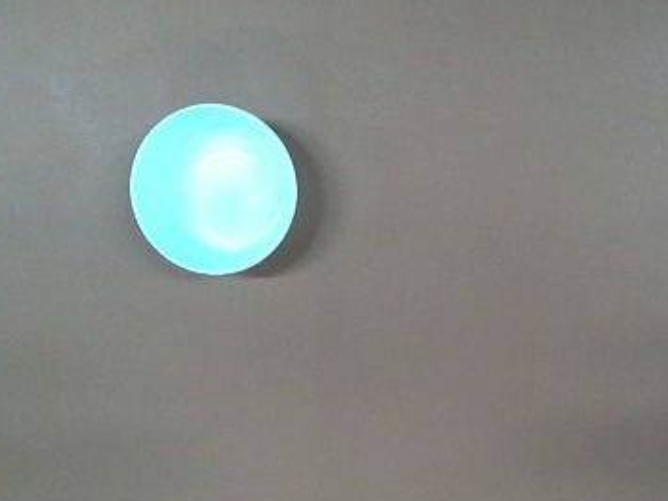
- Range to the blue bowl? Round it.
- 55 cm
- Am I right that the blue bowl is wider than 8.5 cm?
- yes
